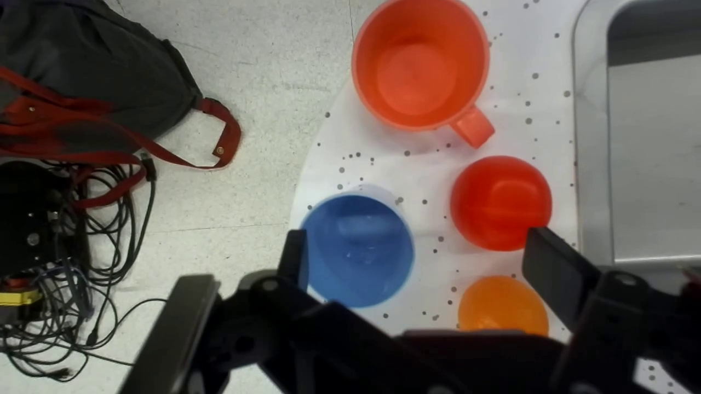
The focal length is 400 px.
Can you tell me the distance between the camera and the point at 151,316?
35.15 inches

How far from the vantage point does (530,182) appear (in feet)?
0.576

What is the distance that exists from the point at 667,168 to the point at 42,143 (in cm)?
74.7

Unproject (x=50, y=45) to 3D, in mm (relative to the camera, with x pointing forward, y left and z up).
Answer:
(508, 378, 192)

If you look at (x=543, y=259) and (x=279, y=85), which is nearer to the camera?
(x=543, y=259)

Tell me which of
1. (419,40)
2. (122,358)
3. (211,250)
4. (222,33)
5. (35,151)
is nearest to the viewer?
(419,40)

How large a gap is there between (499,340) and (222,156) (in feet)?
2.555

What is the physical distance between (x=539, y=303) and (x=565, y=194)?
0.058 metres

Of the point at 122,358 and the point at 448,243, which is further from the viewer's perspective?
the point at 122,358

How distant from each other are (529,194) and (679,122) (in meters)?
0.151

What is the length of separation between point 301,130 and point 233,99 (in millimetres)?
149

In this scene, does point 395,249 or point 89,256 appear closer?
point 395,249

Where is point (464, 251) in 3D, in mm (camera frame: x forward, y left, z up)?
(218, -63, -30)

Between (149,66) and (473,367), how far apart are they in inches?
28.60

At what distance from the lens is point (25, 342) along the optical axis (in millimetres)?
954

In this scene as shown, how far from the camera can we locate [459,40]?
0.184m

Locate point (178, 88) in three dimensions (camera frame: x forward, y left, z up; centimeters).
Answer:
(73.4, 31.2, 19.9)

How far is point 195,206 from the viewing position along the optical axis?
0.836 m

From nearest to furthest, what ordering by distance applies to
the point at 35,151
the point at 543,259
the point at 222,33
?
the point at 543,259
the point at 35,151
the point at 222,33

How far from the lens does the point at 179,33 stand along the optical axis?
2.591 ft

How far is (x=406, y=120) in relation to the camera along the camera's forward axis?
0.619 ft

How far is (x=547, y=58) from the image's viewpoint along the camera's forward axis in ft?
0.651

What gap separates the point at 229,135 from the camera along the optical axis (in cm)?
79.1
